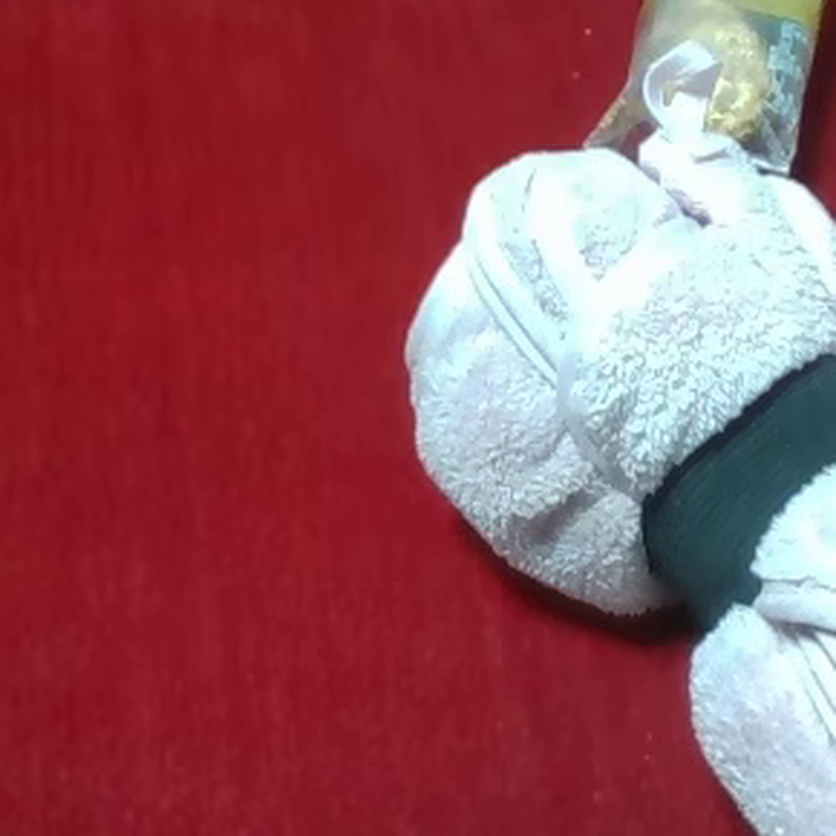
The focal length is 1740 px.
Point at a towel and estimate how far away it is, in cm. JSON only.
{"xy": [615, 307], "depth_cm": 33.8}
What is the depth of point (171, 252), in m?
0.444
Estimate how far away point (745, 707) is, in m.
0.332
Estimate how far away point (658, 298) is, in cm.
33.7
